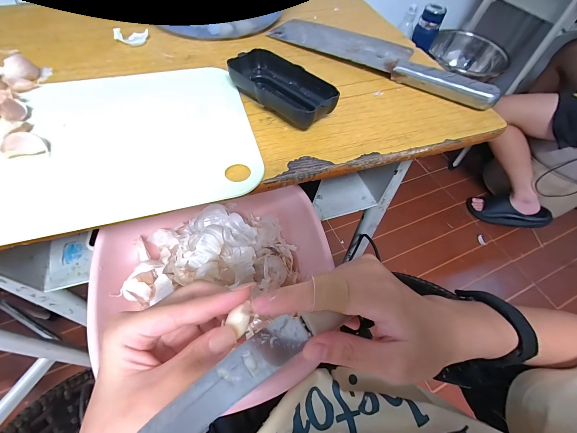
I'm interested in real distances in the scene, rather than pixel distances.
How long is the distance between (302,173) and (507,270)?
136.0 centimetres

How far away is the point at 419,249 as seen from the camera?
1.425 meters

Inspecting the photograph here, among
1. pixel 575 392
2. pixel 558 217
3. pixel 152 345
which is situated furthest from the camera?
pixel 558 217

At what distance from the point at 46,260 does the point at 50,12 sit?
33.7 centimetres

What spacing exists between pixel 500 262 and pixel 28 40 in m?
1.699

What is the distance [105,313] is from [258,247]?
0.153 meters

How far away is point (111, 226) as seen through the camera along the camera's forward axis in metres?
0.249

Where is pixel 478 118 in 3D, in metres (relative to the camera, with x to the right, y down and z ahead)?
(0.197, -0.101, 0.267)

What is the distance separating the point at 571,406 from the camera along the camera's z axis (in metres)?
0.182

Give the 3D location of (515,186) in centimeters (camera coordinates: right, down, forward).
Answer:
(101.4, -13.6, 115.2)

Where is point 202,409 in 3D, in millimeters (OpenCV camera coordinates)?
(-35, 78, 104)

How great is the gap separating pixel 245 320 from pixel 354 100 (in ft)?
0.791

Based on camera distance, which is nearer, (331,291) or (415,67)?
(331,291)

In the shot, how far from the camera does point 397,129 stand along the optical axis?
251mm

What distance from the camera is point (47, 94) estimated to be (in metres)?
0.250

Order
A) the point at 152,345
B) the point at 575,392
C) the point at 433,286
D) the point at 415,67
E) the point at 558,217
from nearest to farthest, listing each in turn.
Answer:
the point at 152,345 → the point at 575,392 → the point at 415,67 → the point at 433,286 → the point at 558,217

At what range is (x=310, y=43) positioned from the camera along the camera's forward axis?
1.084 ft

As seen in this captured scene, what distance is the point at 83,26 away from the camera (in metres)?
0.338

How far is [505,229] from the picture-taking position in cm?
126.9

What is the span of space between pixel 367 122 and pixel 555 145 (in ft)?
4.198

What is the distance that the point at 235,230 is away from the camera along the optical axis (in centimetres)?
28.0

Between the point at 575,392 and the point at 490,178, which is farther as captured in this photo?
the point at 490,178

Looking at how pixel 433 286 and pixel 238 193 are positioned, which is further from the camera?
pixel 433 286
